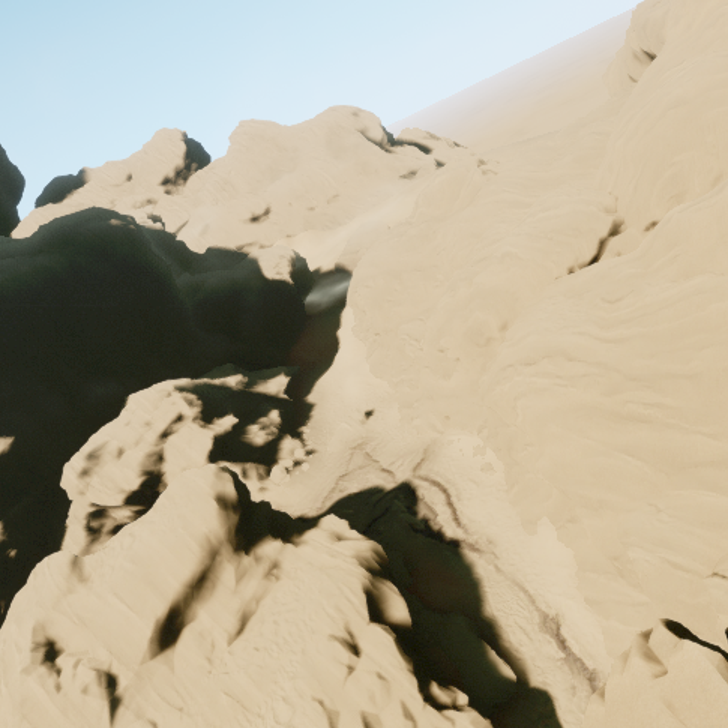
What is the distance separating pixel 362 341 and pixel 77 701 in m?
42.1

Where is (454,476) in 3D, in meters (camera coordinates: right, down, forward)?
(6.31, 7.86, 33.71)

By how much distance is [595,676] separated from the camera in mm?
20172

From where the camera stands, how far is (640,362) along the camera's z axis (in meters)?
21.0

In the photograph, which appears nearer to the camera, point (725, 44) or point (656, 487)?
point (656, 487)

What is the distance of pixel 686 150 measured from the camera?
972 inches

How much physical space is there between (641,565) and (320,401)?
37.5m

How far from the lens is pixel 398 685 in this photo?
1854 centimetres

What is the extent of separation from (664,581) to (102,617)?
76.0 ft

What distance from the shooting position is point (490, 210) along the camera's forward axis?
36.5 metres

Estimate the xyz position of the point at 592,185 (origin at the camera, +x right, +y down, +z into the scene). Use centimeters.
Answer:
(1555, -1220, 3280)

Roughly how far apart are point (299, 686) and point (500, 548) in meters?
13.8

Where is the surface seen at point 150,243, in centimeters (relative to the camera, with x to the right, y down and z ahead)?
(-2625, -1483, 5896)

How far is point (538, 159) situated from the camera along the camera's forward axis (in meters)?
38.9

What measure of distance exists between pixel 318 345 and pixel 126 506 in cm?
3092

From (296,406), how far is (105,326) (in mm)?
21739

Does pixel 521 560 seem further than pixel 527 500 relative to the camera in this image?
No

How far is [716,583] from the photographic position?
15.8m

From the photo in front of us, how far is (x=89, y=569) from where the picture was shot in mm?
23599

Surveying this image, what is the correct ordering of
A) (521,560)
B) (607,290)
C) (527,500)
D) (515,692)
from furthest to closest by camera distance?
(527,500)
(521,560)
(607,290)
(515,692)

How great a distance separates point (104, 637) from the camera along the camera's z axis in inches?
817

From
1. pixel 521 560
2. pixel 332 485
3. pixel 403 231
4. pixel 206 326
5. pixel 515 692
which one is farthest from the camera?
pixel 206 326

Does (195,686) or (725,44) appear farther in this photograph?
(725,44)
